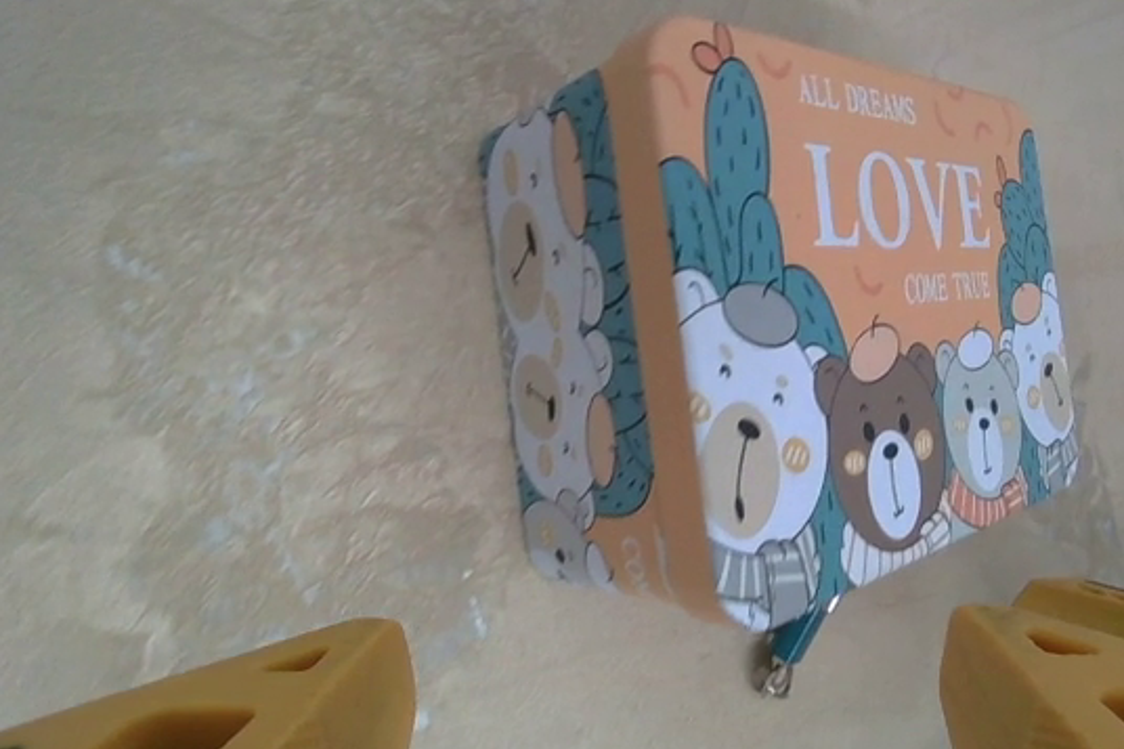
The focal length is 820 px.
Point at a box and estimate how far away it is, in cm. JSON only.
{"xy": [776, 280], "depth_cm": 18.2}
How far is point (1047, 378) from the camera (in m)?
0.266
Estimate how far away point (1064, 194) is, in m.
0.467
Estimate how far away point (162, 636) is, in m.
0.161
